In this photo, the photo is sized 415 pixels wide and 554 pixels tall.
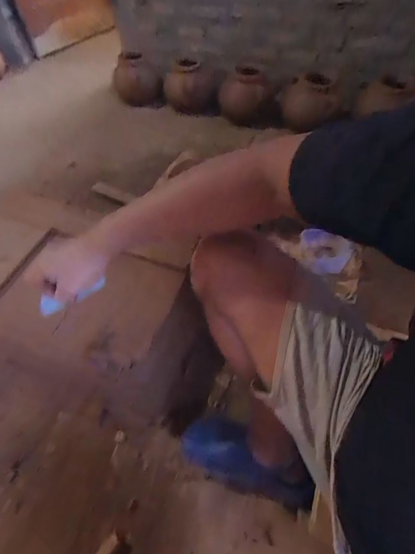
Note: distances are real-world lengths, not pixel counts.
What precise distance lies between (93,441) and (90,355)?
31.7 centimetres

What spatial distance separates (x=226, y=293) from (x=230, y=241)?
7.9cm

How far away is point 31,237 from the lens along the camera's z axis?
0.790 meters

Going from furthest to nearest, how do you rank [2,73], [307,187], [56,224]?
[2,73] > [56,224] > [307,187]

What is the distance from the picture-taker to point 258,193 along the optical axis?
34.8 centimetres

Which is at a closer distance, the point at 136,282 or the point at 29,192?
the point at 136,282

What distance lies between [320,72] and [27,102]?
5.848 ft

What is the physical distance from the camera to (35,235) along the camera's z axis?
0.793 meters

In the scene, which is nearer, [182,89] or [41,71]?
[182,89]

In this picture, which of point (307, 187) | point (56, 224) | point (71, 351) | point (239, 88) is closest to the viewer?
point (307, 187)

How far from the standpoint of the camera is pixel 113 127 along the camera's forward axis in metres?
1.254

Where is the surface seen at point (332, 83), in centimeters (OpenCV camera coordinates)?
(55.3, -85.4, 125.1)

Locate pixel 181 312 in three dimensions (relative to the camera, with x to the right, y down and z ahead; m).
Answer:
(-0.064, 0.087, 0.685)

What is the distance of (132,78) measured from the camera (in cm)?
135.7

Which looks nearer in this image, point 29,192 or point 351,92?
point 29,192

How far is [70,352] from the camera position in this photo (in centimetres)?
62.9

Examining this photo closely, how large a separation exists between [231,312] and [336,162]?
237 mm

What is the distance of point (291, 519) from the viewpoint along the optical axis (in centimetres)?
61.2

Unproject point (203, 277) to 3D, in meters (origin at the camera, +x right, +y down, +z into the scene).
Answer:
(-0.006, 0.000, 0.425)

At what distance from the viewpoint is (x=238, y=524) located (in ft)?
1.987

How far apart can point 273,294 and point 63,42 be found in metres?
2.069

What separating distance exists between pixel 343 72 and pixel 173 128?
0.774 metres

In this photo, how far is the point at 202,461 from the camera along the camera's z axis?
575 mm
